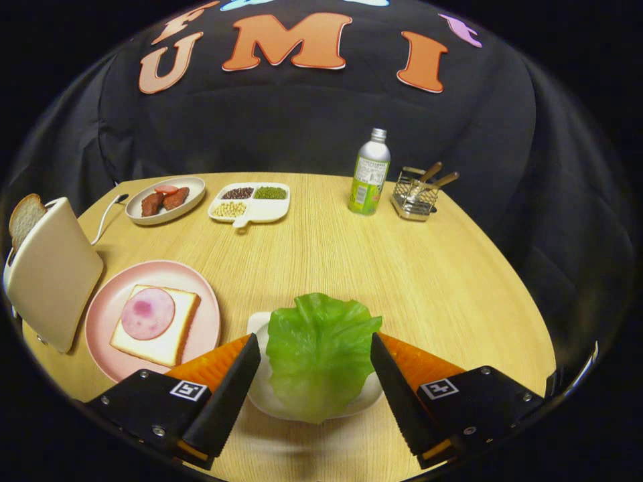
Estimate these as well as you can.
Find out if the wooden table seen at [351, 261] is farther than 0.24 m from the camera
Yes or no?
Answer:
yes
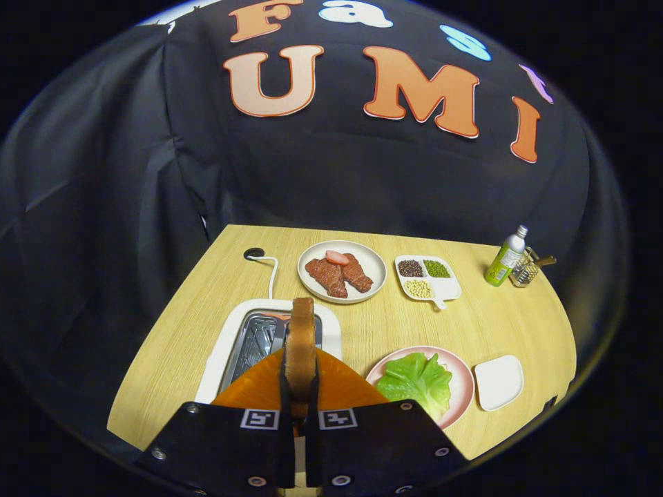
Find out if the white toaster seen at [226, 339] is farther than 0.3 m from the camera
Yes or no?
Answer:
no
